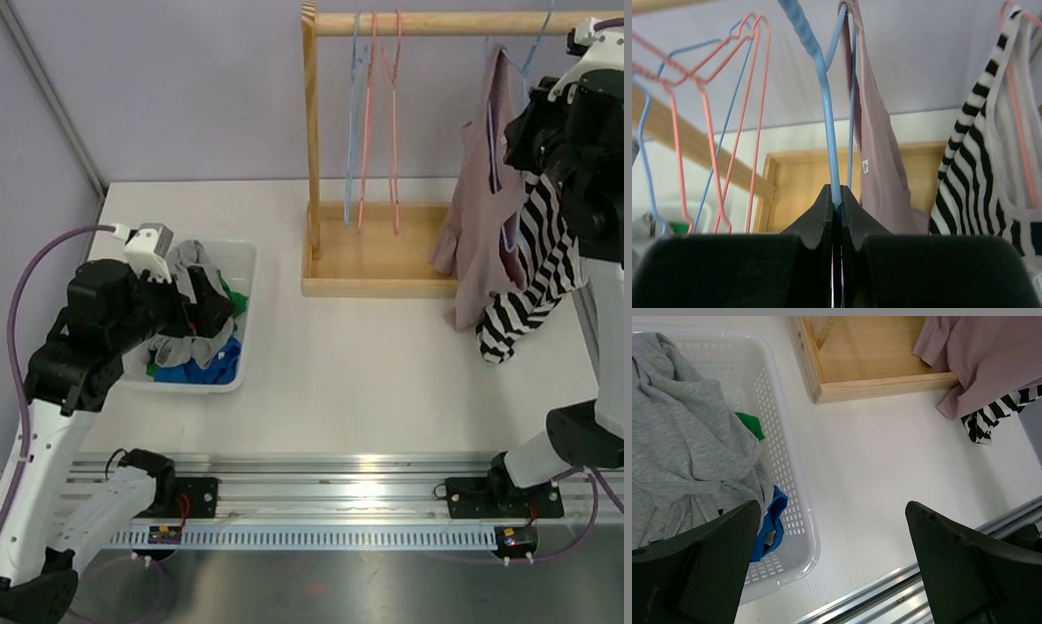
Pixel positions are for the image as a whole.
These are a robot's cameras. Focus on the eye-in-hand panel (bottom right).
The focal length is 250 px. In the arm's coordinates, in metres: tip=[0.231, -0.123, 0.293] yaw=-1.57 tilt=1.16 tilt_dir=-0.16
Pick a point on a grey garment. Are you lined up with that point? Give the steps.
Grey garment: pixel (676, 444)
Where the gripper would land if lowered vertically: (779, 524)
Gap right in the picture ≈ -0.117 m
Gap up in the picture ≈ 0.065 m
Picture right, in the arm's axes = (cos(yaw), sin(yaw)) = (cos(-1.57), sin(-1.57)) = (0.001, -1.000)
Picture up, in the arm's axes = (-sin(yaw), cos(yaw)) = (1.000, 0.001)
Move = gap right · picture right + gap up · picture up = -0.117 · (0.001, -1.000) + 0.065 · (1.000, 0.001) = (0.065, 0.117) m
Goal = tip + move = (0.231, -0.123) + (0.065, 0.117) = (0.296, -0.006) m
Distance to move = √(0.065² + 0.117²) = 0.134 m
Lined up (within 0.02 m)? 0.134 ≥ 0.02, so no
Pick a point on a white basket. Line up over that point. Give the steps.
White basket: pixel (792, 484)
Where the gripper would land if lowered vertically: (779, 524)
Gap right in the picture ≈ 0.008 m
Gap up in the picture ≈ 0.053 m
Picture right, in the arm's axes = (cos(yaw), sin(yaw)) = (cos(-1.57), sin(-1.57)) = (0.001, -1.000)
Picture up, in the arm's axes = (-sin(yaw), cos(yaw)) = (1.000, 0.001)
Move = gap right · picture right + gap up · picture up = 0.008 · (0.001, -1.000) + 0.053 · (1.000, 0.001) = (0.053, -0.008) m
Goal = tip + move = (0.231, -0.123) + (0.053, -0.008) = (0.284, -0.131) m
Distance to move = √(0.053² + (-0.008)²) = 0.054 m
Already lined up (within 0.02 m)? 0.054 ≥ 0.02, so no
